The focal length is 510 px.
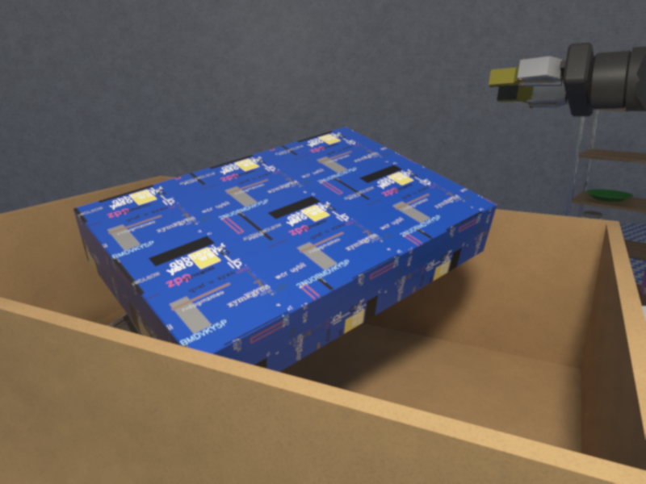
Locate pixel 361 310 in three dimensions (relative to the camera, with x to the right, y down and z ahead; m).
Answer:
(0.029, 0.051, 0.384)

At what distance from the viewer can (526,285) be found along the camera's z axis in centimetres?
56.6

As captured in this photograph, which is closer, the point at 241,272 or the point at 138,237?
the point at 241,272

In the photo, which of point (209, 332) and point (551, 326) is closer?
point (209, 332)

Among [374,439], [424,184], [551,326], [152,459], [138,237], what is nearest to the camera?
[374,439]

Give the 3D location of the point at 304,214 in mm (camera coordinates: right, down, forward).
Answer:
(-15, -23, 420)

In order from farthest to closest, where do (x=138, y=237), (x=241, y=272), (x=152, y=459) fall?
(x=138, y=237) > (x=241, y=272) > (x=152, y=459)

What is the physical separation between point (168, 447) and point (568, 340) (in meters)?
0.448

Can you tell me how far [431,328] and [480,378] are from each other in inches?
3.86

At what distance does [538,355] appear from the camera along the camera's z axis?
1.909ft

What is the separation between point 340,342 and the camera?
24.51 inches

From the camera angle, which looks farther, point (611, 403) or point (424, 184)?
point (424, 184)

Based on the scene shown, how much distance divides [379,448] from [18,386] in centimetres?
25.6

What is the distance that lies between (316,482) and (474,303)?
394 millimetres

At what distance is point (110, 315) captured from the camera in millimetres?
696

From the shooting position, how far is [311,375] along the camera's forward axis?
554mm

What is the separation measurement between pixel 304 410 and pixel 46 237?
1.574 ft

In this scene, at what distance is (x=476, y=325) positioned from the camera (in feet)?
1.981

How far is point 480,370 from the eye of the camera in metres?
0.562

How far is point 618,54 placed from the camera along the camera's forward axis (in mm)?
611

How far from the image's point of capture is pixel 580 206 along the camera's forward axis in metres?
2.290

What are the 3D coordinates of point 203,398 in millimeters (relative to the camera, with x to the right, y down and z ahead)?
(-62, 81, 268)

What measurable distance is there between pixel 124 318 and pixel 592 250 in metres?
0.466
